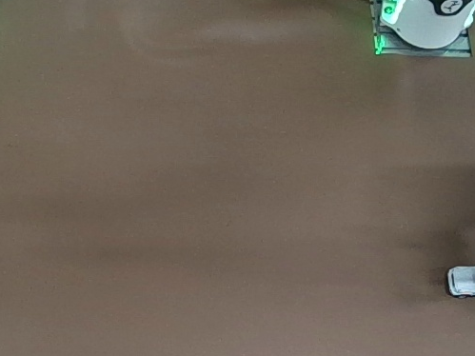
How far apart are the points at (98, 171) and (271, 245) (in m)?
0.348
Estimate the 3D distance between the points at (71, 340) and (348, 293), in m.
0.487
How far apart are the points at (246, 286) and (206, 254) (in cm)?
9.1
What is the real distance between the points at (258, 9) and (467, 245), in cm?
60.9
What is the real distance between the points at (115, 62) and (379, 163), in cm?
54.4
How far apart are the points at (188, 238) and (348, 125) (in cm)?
38.8
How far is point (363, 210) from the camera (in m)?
1.136
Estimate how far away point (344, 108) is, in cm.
120.2
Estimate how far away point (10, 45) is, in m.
1.245
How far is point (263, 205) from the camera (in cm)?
113.7
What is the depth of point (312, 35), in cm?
125.1
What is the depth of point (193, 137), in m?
1.183
